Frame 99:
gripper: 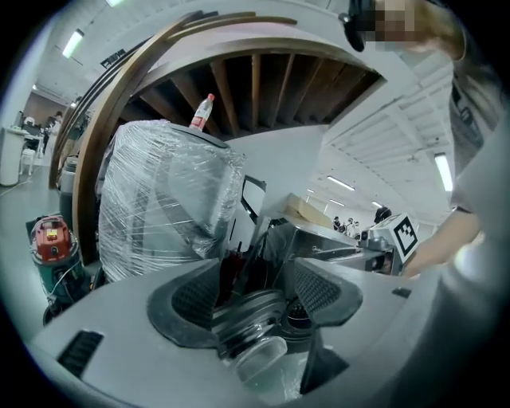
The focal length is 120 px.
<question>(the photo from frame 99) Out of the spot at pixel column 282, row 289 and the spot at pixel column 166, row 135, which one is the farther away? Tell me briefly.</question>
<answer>That would be the spot at pixel column 282, row 289.</answer>
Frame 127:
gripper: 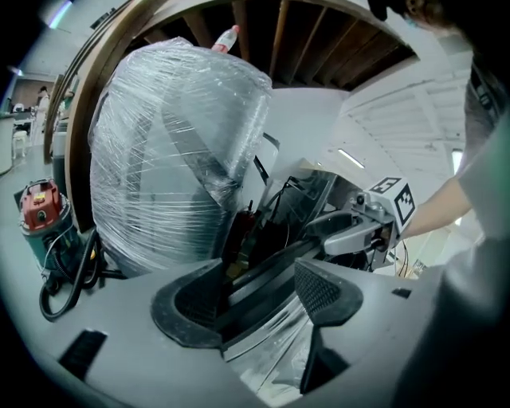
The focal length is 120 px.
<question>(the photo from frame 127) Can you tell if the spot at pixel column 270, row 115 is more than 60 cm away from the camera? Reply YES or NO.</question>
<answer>YES.</answer>
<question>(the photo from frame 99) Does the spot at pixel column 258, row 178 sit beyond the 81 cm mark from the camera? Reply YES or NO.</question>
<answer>YES.</answer>
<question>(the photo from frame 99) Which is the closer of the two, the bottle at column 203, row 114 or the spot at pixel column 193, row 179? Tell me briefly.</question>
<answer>The spot at pixel column 193, row 179 sits closer.</answer>
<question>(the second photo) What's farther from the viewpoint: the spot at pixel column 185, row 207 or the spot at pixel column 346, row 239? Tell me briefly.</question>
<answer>The spot at pixel column 185, row 207 is more distant.</answer>
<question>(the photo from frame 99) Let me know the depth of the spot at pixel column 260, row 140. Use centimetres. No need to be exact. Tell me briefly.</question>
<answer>Roughly 165 cm.</answer>
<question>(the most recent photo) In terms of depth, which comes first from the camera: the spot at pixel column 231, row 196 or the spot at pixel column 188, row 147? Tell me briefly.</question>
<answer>The spot at pixel column 188, row 147 is closest.</answer>
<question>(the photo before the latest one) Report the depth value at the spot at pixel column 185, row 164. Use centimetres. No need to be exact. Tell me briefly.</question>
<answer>37 cm or so.</answer>
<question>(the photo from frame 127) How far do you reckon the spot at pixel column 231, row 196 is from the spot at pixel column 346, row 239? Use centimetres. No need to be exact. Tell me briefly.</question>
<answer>It comes to 35 cm.</answer>
